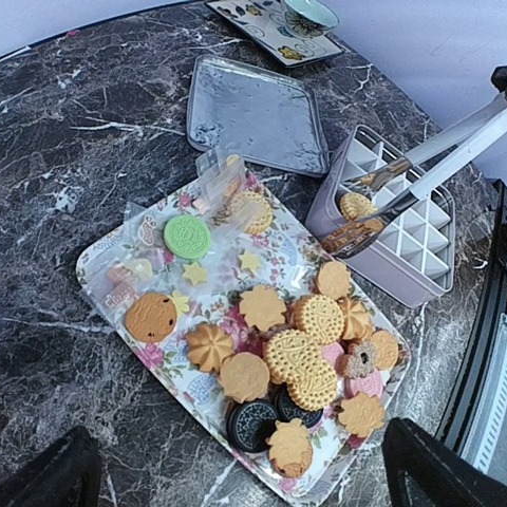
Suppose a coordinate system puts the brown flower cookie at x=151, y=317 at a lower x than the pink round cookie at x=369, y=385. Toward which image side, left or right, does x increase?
Right
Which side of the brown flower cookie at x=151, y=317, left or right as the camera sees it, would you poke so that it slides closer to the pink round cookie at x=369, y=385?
Left
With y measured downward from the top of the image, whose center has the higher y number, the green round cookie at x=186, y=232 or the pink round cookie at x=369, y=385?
The pink round cookie
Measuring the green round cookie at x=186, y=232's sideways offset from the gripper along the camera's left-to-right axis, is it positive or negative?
Negative
